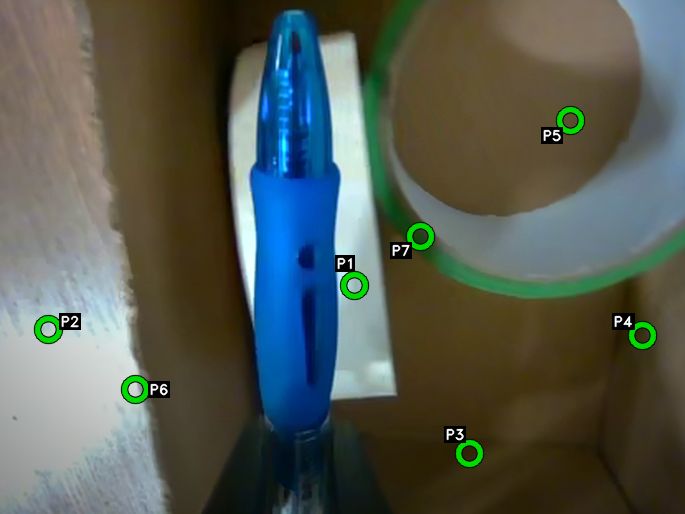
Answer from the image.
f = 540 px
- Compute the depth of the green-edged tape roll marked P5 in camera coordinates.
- Estimated at 17 centimetres.
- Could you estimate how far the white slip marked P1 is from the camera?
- 13 centimetres or so.
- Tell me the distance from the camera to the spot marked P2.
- I'd say 21 centimetres.
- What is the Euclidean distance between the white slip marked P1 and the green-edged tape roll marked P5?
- approx 10 centimetres
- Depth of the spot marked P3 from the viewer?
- The spot marked P3 sits about 22 centimetres away.
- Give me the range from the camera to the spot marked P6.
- About 22 centimetres from the camera.
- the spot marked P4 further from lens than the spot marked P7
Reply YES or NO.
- YES
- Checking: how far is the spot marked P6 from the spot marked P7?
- About 14 centimetres, straight-line.
